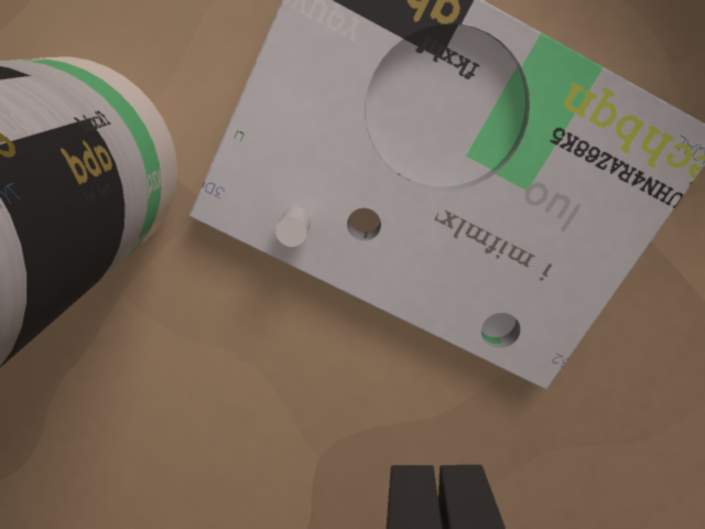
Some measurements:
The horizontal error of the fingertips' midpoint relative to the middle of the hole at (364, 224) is 2 centimeters.
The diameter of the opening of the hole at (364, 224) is 1 centimeter.
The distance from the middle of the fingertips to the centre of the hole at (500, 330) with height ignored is 4 centimeters.
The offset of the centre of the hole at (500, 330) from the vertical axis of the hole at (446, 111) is 7 centimeters.
